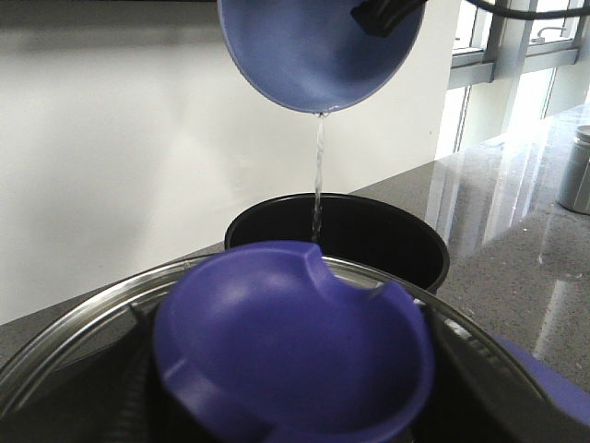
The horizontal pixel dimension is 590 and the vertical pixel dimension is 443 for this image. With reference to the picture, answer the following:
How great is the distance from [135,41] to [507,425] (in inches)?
18.24

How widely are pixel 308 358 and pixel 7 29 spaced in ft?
1.338

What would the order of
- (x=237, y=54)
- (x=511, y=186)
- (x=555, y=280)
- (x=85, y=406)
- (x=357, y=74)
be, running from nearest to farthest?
1. (x=85, y=406)
2. (x=237, y=54)
3. (x=357, y=74)
4. (x=555, y=280)
5. (x=511, y=186)

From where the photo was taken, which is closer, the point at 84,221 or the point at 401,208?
the point at 84,221

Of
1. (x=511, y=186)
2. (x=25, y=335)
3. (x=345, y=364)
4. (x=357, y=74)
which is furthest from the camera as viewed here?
(x=511, y=186)

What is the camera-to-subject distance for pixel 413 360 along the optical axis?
8.9 centimetres

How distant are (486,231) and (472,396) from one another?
0.647m

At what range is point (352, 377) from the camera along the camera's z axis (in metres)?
0.092

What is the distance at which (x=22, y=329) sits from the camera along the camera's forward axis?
0.455 metres

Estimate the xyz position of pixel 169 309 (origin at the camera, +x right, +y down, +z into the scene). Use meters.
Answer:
(-0.026, 0.022, 0.094)

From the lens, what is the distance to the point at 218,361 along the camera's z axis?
92mm

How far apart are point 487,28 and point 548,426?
1699 mm

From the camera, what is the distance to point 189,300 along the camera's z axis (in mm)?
98

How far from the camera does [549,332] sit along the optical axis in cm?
47.6

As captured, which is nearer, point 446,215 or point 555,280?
point 555,280

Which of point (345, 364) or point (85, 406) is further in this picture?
point (345, 364)

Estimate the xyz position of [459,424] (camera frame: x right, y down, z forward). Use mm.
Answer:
(28, 38, 79)

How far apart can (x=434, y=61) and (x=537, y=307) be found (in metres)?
0.464

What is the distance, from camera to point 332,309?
0.102 metres

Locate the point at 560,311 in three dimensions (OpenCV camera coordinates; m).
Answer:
(0.294, 0.120, 0.508)

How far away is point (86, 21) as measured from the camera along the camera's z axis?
16.21 inches

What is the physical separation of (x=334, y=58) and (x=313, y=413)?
1.065 feet

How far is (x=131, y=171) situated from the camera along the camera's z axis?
49.2cm
